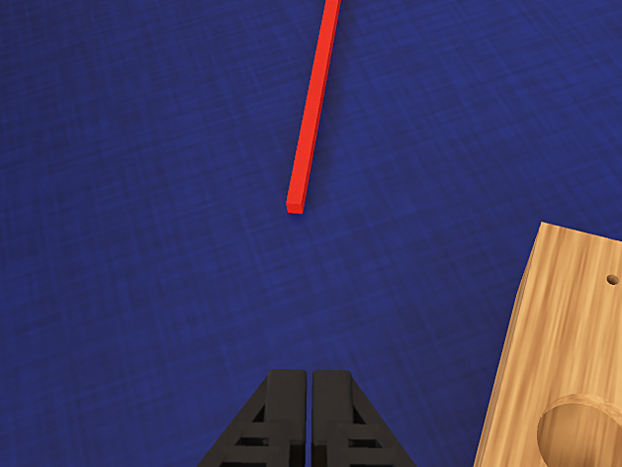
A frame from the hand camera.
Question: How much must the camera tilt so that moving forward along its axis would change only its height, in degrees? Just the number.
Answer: 33

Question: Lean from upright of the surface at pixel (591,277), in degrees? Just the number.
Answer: 90

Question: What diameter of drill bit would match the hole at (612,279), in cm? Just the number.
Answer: 0.5

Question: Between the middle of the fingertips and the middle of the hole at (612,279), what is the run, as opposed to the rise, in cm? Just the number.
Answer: 14.3

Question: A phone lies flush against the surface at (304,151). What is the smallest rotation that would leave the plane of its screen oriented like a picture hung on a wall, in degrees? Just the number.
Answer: 89

